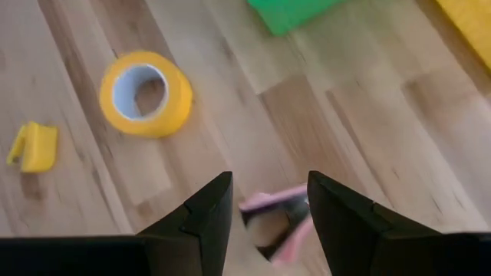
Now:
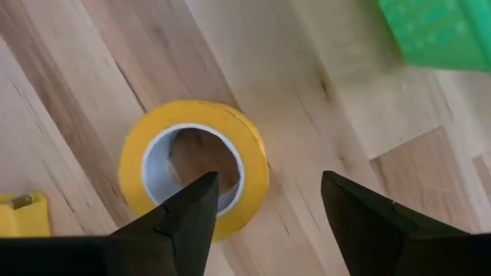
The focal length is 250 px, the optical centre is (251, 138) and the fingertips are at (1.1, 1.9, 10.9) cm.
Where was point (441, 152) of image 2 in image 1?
[304, 89]
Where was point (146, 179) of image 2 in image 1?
[114, 100]
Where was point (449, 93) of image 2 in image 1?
[304, 51]
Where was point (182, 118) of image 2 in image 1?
[138, 60]
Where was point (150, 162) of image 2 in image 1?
[119, 89]
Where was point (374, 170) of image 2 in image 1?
[260, 101]
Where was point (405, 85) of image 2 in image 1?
[276, 49]
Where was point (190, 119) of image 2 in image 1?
[142, 60]
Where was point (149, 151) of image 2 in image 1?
[117, 80]
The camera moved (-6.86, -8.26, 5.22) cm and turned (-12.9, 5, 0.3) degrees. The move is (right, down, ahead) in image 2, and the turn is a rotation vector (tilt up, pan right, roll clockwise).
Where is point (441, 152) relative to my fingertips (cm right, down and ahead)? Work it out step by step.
Same point in image 1: (304, 89)
Lens distortion: small
Corrected for the turn = (304, 89) rotated by (12.9, -5, -0.3) degrees = (284, 28)
Parallax in x = 284 - 441 = -157 px
Pixels from centre = 284 - 251 = 33 px
Depth = (focal length * move right - pixels from centre * move ahead) / parallax = (250 * (-6.86) - 33 * 5.22) / (-157) = (-1715 - 172.26) / (-157) = -1887.26 / (-157) = 12.0 cm
Right of the camera = (x - centre x) * depth / focal length = (441 - 251) * 12.0 / 250 = 9.1 cm
Down from the camera = (y - centre y) * depth / focal length = (152 - 138) * 12.0 / 250 = 0.7 cm
Offset = (right, down, depth) - fingertips = (9.1, 0.7, 12.0) - (1.1, 1.9, 10.9) = (8.0, -1.2, 1.1) cm
Between the fingers? no
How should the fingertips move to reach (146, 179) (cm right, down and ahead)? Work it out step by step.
Same point in image 1: (114, 100)
Lens distortion: small
Corrected for the turn = (114, 100) rotated by (12.9, -5, -0.3) degrees = (73, 36)
Parallax in y = 36 - 179 = -143 px
Pixels from centre = 36 - 138 = -102 px
Depth = (focal length * move down - pixels from centre * move ahead) / parallax = (250 * (-8.26) - (-102) * 5.22) / (-143) = (-2065 - (-532.44)) / (-143) = -1532.56 / (-143) = 10.7 cm
Right of the camera = (x - centre x) * depth / focal length = (146 - 251) * 10.7 / 250 = -4.5 cm
Down from the camera = (y - centre y) * depth / focal length = (179 - 138) * 10.7 / 250 = 1.8 cm
Offset = (right, down, depth) - fingertips = (-4.5, 1.8, 10.7) - (1.1, 1.9, 10.9) = (-5.6, -0.1, -0.2) cm
Between the fingers? no
